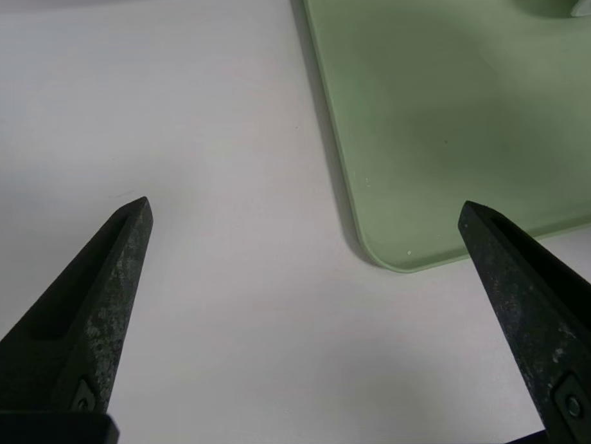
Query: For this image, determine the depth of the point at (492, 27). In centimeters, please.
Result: 33.5
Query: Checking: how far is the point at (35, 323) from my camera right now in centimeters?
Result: 7.3
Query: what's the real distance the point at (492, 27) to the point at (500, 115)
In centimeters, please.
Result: 7.1
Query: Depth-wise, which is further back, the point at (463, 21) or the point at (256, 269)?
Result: point at (463, 21)
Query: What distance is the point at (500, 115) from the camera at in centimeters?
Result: 32.9
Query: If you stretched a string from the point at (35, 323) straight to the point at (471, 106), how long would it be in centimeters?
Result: 32.8
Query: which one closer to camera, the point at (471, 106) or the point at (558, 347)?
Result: point at (558, 347)
